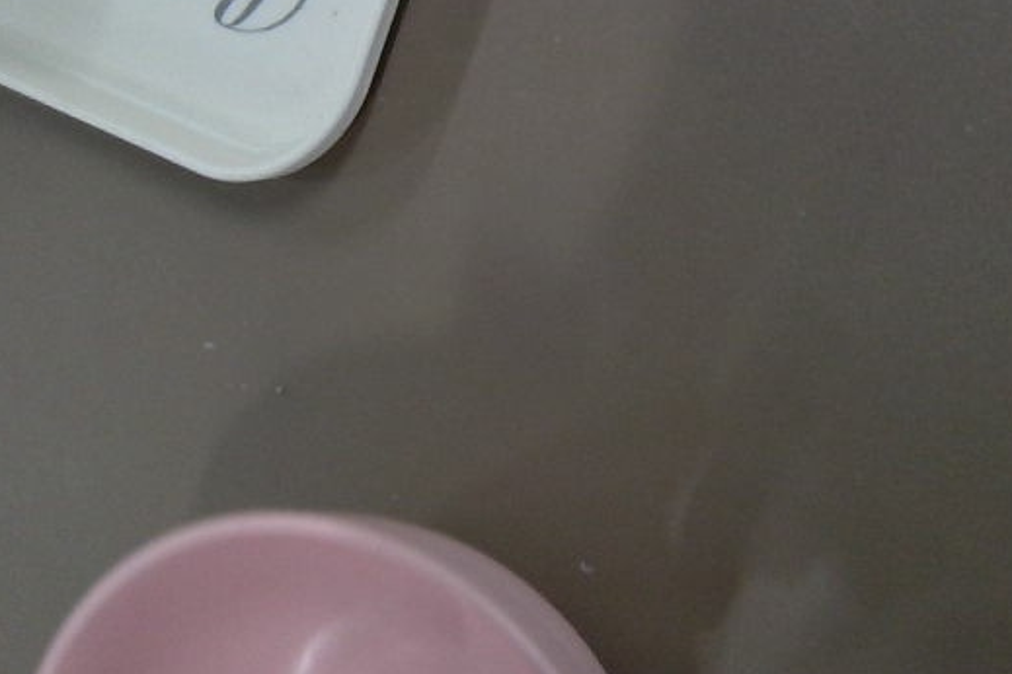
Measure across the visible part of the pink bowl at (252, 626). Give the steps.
Real size ≈ 10.0 cm
Edge pixels: (63, 628), (570, 628)
Size in the image = 570 - 63 = 507 px
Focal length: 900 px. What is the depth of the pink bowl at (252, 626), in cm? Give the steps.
Distance = focal length · real size / size in the image = 900 · 10.0 / 507 = 17.8 cm
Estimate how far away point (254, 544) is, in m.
0.185
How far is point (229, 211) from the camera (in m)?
0.232
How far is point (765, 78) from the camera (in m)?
0.186
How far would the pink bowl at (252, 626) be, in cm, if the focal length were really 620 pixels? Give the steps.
Distance = focal length · real size / size in the image = 620 · 10.0 / 507 = 12.2 cm
